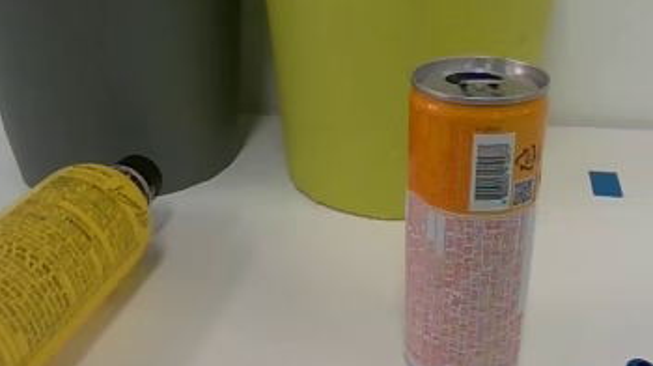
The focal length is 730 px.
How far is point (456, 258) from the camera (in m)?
0.280
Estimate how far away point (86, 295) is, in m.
0.328
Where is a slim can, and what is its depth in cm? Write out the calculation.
Location: (474, 223)
Endpoints: (405, 222), (532, 226)
Size in pixels = √((532 - 405)² + (226 - 222)²) = 127 px
Physical size ≈ 4.9 cm
Depth = focal length · physical size / size in pixels = 730 · 4.9 / 127 = 28.2 cm
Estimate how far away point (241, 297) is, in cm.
37.7
